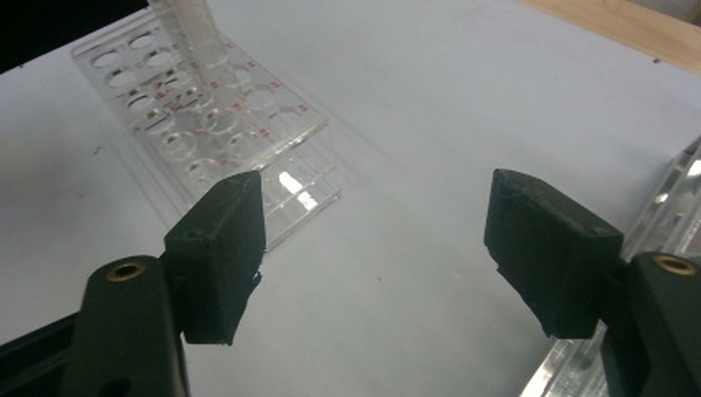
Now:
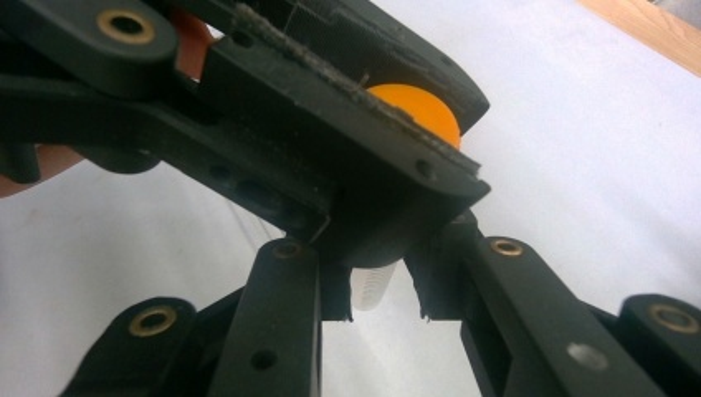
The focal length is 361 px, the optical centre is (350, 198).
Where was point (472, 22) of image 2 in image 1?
[378, 17]
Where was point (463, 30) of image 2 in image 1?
[371, 26]
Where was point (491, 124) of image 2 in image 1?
[399, 106]
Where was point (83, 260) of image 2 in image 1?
[27, 289]
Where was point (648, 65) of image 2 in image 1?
[543, 29]
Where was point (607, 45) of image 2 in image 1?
[505, 17]
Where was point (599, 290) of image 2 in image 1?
hidden
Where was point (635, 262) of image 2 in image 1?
hidden
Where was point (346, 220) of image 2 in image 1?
moved
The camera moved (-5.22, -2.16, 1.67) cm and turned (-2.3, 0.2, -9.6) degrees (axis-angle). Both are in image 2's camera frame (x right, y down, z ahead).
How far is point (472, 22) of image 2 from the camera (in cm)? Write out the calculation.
In image 1: (378, 17)
Lens distortion: small
Without the rotation = (378, 17) rotated by (2.3, -0.2, 9.6) degrees = (409, 6)
Shift in x = 409 - 472 = -63 px
Pixels from centre = 409 - 350 = 59 px
Depth = (focal length * move right - pixels from centre * move ahead) / shift = (361 * (-5.22) - 59 * 1.67) / (-63) = (-1884.42 - 98.53) / (-63) = -1982.95 / (-63) = 31.5 cm
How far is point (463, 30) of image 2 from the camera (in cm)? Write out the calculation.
In image 1: (371, 26)
Lens distortion: small
Without the rotation = (371, 26) rotated by (2.3, -0.2, 9.6) degrees = (400, 14)
Shift in x = 400 - 463 = -63 px
Pixels from centre = 400 - 350 = 50 px
Depth = (focal length * move right - pixels from centre * move ahead) / shift = (361 * (-5.22) - 50 * 1.67) / (-63) = (-1884.42 - 83.5) / (-63) = -1967.92 / (-63) = 31.2 cm
